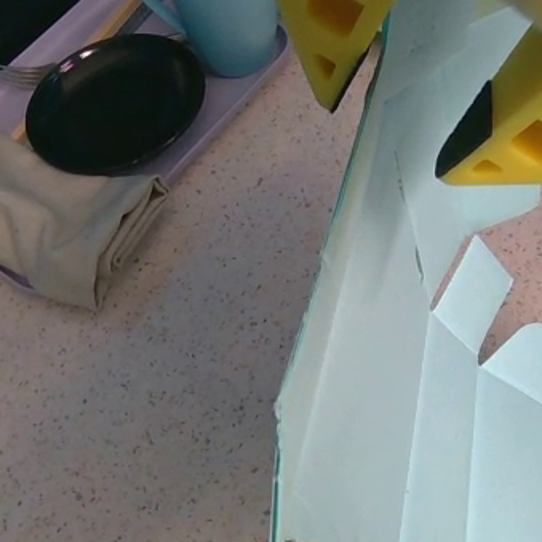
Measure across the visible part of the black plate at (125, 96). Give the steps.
Real size: about 14.9 cm
Edge pixels: (32, 146), (199, 62)
Size in pixels = sqrt((199 - 32)^2 + (146 - 62)^2) = 187 px
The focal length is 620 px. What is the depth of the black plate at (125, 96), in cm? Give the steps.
Distance = focal length * real size / size in pixels = 620 * 14.9 / 187 = 49.4 cm
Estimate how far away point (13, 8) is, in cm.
54.4
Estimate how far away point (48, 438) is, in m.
0.40
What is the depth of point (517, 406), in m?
0.30
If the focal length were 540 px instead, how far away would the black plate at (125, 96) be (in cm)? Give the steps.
Distance = focal length * real size / size in pixels = 540 * 14.9 / 187 = 43.0 cm
